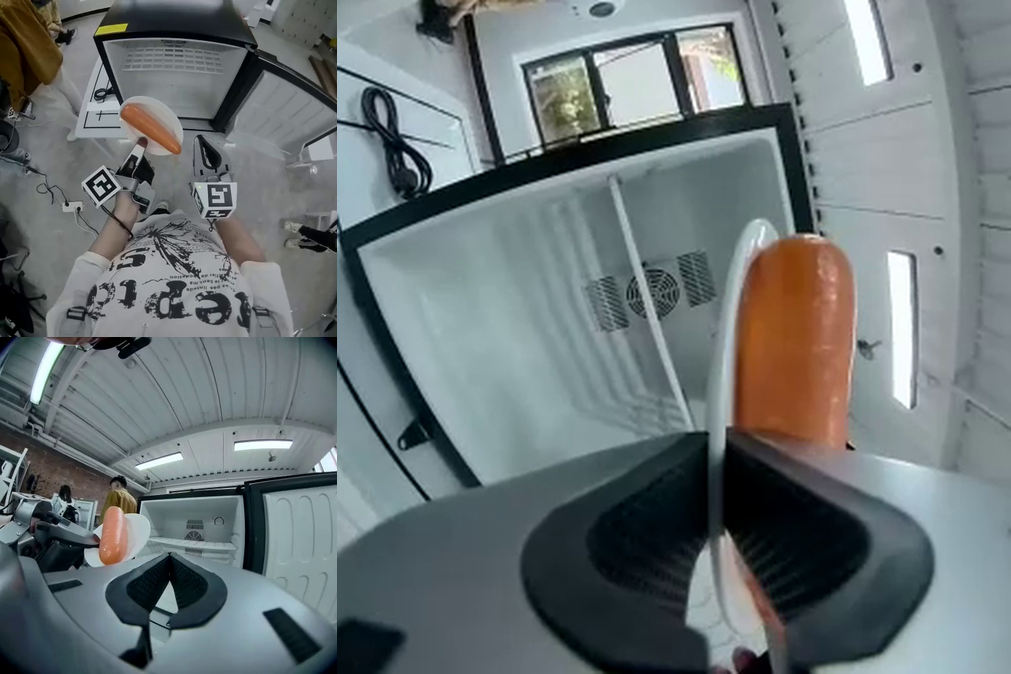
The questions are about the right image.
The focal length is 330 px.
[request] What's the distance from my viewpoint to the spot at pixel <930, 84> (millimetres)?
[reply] 1042 millimetres
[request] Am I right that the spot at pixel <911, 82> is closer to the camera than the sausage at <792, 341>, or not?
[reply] no
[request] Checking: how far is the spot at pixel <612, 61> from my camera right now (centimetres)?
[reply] 242.4 centimetres
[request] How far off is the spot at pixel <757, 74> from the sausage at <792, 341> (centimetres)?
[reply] 358.4 centimetres
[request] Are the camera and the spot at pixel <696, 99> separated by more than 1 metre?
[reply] yes
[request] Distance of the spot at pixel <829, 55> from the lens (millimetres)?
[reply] 1823 millimetres
